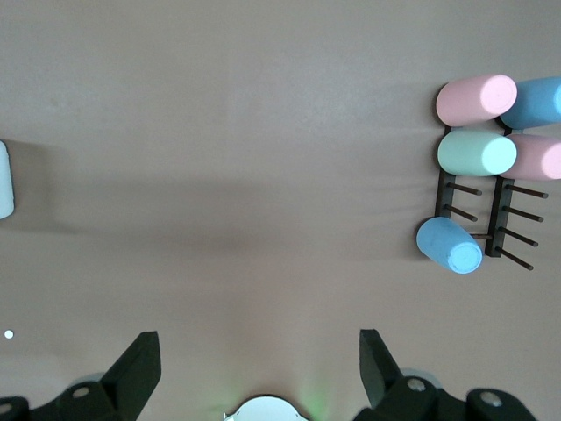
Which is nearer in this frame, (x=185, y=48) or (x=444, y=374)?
(x=185, y=48)

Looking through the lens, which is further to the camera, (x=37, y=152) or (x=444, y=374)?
(x=444, y=374)

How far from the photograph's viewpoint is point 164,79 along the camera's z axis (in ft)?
1.900

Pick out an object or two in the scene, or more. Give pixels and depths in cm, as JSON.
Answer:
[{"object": "bin", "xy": [4, 181], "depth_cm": 58.7}, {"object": "rack", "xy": [500, 217], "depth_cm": 61.8}]

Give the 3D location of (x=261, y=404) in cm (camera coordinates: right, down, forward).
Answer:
(-4.4, 40.0, 69.9)

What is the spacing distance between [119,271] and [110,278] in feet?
0.084

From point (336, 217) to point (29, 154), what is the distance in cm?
57.0

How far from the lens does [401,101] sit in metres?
0.584

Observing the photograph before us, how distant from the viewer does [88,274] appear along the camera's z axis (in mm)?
661

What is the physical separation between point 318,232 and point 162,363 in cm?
42.7

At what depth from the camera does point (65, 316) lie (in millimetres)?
682

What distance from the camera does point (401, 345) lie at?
69.4 centimetres

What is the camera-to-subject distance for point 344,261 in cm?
65.3

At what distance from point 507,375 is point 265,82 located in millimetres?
771

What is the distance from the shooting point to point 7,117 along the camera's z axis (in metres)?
0.592

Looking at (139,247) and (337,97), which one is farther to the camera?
(139,247)

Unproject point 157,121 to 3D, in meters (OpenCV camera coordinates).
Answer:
(-0.221, -0.159, 0.595)

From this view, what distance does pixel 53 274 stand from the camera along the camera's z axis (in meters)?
0.662
